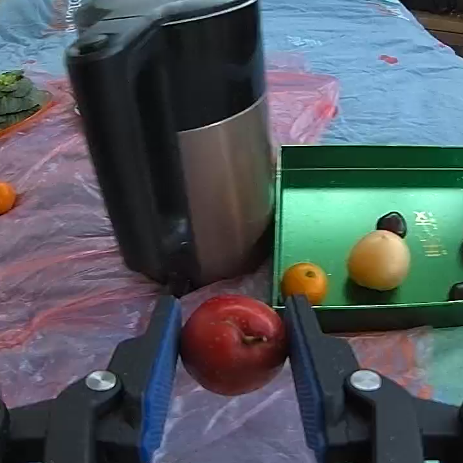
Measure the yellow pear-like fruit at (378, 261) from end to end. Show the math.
True size ≈ 4.9 cm
Edges: (369, 289), (389, 231)
Apparent size = √((389 - 369)² + (289 - 231)²) = 61 px
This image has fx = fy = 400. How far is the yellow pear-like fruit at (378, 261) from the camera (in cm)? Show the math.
Distance from the camera = focal length × true size / apparent size = 400 × 4.9 / 61 = 32.1 cm
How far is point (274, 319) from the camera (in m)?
0.108
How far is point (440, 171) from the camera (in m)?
0.420
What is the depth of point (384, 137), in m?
0.479
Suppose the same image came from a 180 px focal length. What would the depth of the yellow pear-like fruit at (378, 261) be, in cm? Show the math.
Distance from the camera = focal length × true size / apparent size = 180 × 4.9 / 61 = 14.5 cm
